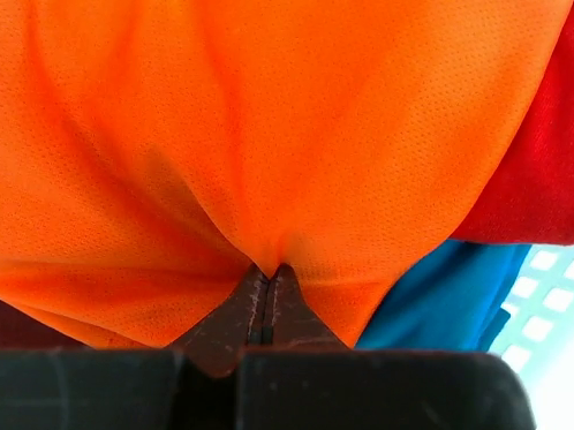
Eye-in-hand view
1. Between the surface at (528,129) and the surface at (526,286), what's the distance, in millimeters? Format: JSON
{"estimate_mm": 131}
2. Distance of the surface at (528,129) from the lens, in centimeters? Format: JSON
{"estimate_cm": 11.3}
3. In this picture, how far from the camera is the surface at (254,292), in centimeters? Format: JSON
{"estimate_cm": 11.6}
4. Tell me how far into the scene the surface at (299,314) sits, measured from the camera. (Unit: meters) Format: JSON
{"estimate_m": 0.100}
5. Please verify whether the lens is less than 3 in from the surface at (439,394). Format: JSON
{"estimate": true}
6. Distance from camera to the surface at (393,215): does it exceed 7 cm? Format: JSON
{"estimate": true}
